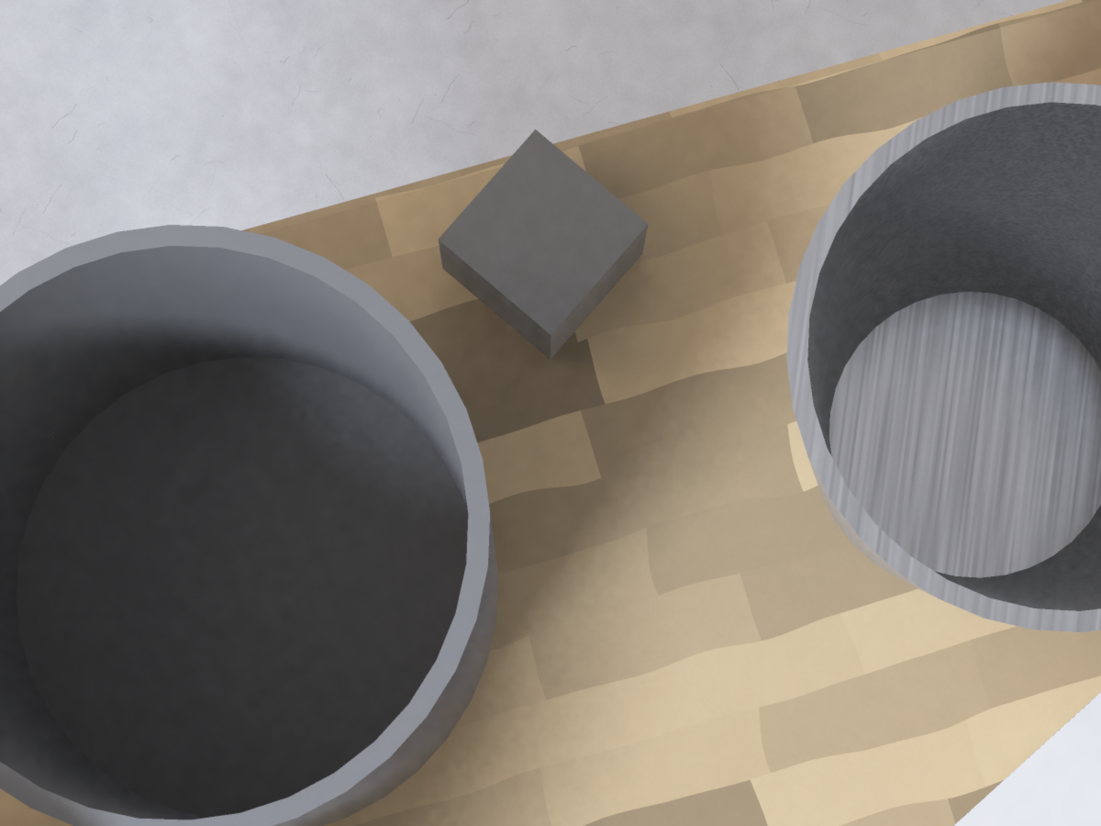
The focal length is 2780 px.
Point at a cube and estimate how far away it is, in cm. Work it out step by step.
Position in the image: (542, 244)
Edge pixels: (481, 190), (604, 297)
Span in the image = √((604 − 481)² + (297 − 190)²) = 163 px
Actual span ≈ 2.9 cm
Distance from the camera = focal length × actual span ÷ span in the image = 2780 × 2.9 ÷ 163 = 49.5 cm
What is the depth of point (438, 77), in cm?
120.7
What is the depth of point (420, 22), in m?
1.211
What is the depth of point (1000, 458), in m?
0.480
